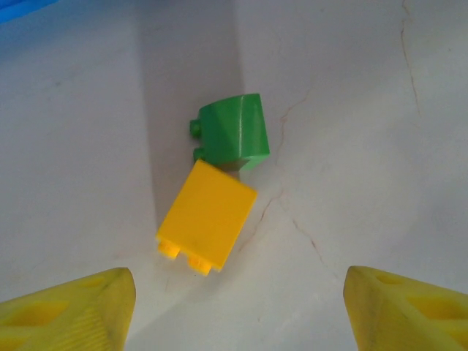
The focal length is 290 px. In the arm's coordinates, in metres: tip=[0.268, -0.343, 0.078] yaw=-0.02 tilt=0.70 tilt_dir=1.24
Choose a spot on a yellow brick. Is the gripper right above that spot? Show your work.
Yellow brick: at (202, 224)
Where the gripper would land: (223, 273)
Offset right in the image ≈ -0.009 m
Offset up in the image ≈ 0.019 m
Image right, in the arm's axes = (cos(yaw), sin(yaw)) = (cos(-0.02), sin(-0.02)) = (1.000, -0.020)
Image up, in the arm's axes = (-sin(yaw), cos(yaw)) = (0.020, 1.000)
Move = offset right · image right + offset up · image up = -0.009 · (1.000, -0.020) + 0.019 · (0.020, 1.000) = (-0.009, 0.019) m
Target = tip + move = (0.268, -0.343) + (-0.009, 0.019) = (0.259, -0.324) m
Length of the move = √((-0.009)² + 0.019²) = 0.021 m
Lined up (within 0.02 m)? 0.021 ≥ 0.02, so no
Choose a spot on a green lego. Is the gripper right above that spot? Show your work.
Green lego: at (229, 129)
Where the gripper would land: (223, 273)
Offset right in the image ≈ 0.004 m
Offset up in the image ≈ 0.063 m
Image right, in the arm's axes = (cos(yaw), sin(yaw)) = (cos(-0.02), sin(-0.02)) = (1.000, -0.020)
Image up, in the arm's axes = (-sin(yaw), cos(yaw)) = (0.020, 1.000)
Move = offset right · image right + offset up · image up = 0.004 · (1.000, -0.020) + 0.063 · (0.020, 1.000) = (0.005, 0.063) m
Target = tip + move = (0.268, -0.343) + (0.005, 0.063) = (0.273, -0.280) m
Length of the move = √(0.005² + 0.063²) = 0.063 m
Lined up (within 0.02 m)? 0.063 ≥ 0.02, so no
